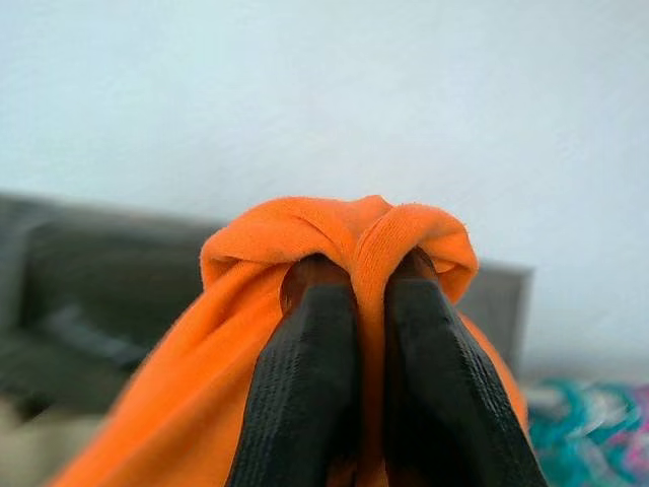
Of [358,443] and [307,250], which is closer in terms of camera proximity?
[358,443]

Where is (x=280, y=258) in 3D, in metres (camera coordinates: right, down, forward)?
(-0.010, 0.005, 0.093)

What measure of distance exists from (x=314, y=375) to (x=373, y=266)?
22mm

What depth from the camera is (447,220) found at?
0.09 meters

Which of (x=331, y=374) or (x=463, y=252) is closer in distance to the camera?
(x=331, y=374)

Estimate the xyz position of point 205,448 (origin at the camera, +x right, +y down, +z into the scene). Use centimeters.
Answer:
(-2.3, 4.1, 7.9)

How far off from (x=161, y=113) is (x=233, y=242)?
243mm

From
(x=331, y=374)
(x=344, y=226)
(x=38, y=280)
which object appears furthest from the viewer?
(x=38, y=280)

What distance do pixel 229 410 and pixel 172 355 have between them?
2.5 centimetres

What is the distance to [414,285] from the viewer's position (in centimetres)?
6.8

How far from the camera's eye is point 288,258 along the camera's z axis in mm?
92

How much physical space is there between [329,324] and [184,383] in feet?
0.15

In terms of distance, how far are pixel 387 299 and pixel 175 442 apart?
0.05m

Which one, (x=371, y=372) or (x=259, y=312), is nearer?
(x=371, y=372)

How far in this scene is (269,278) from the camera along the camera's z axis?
101mm

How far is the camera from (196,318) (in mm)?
104

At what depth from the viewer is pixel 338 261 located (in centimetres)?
7.9

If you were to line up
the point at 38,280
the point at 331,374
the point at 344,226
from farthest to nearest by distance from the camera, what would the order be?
the point at 38,280 → the point at 344,226 → the point at 331,374

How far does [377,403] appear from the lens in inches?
2.67

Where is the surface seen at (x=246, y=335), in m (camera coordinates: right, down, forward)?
(-0.018, 0.023, 0.094)

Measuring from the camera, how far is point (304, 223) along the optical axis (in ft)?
0.30

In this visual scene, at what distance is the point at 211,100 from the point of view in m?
0.31

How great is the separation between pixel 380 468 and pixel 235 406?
1.29 inches
